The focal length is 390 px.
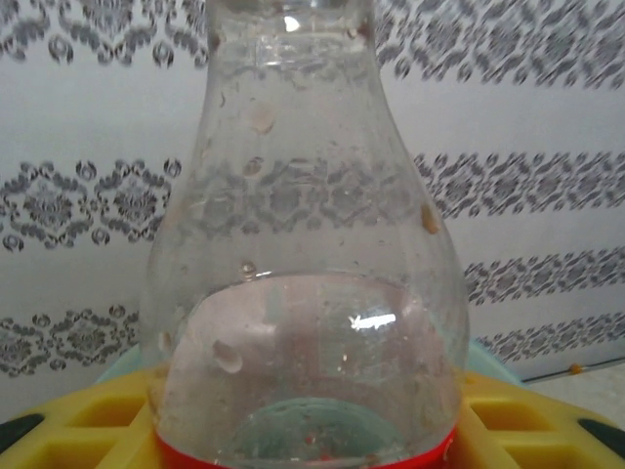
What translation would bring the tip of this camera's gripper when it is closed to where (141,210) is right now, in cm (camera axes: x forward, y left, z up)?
(20.8, 13.1, 5.6)

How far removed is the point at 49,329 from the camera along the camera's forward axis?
0.332m

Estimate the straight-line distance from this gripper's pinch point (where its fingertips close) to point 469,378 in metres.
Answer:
0.036

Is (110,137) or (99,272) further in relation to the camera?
(99,272)

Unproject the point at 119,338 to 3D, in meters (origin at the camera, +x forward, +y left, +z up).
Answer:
(0.360, 0.176, -0.095)

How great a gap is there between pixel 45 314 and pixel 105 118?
0.592 feet

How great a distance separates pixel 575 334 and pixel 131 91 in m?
0.702

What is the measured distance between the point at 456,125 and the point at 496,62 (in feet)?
0.193

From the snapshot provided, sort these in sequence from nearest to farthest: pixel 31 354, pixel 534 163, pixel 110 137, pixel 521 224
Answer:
1. pixel 110 137
2. pixel 31 354
3. pixel 534 163
4. pixel 521 224

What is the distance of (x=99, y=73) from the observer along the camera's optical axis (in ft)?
0.810

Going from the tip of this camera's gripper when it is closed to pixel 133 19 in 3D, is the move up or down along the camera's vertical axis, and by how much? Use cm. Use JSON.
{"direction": "up", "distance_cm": 17.1}

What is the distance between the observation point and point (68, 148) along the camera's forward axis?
0.865ft

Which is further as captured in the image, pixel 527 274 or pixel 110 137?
pixel 527 274

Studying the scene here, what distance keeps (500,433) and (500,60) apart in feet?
1.140

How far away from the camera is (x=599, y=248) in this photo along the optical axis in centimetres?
50.5

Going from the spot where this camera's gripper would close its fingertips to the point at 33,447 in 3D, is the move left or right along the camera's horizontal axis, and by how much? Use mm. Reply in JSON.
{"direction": "left", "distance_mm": 41}

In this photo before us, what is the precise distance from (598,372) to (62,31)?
833 millimetres

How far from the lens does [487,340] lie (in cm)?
54.3

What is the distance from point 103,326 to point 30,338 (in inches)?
2.28

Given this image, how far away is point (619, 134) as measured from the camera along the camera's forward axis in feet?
1.337

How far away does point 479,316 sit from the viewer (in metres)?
0.508

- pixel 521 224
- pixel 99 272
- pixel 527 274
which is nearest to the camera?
pixel 99 272

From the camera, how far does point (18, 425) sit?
0.201 feet

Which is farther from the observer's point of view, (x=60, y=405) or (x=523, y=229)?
(x=523, y=229)

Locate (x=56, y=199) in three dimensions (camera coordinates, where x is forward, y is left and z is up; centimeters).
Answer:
(27.8, 18.3, 2.8)

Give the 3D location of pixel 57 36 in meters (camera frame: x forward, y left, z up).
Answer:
(0.230, 0.151, 0.122)

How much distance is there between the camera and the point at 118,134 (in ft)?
0.882
